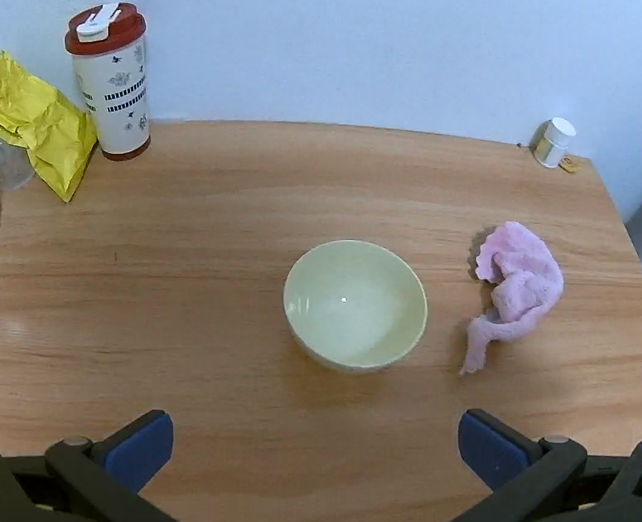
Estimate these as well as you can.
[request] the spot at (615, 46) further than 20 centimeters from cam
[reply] Yes.
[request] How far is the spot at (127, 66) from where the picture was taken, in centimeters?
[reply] It's roughly 45.3 centimeters from the lens.
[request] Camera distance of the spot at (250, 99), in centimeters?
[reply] 60.9 centimeters.
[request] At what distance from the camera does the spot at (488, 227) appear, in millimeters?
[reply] Roughly 546 millimeters from the viewpoint.
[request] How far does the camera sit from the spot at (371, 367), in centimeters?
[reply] It's 38.1 centimeters away.
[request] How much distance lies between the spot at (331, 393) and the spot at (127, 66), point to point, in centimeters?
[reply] They're about 40.6 centimeters apart.
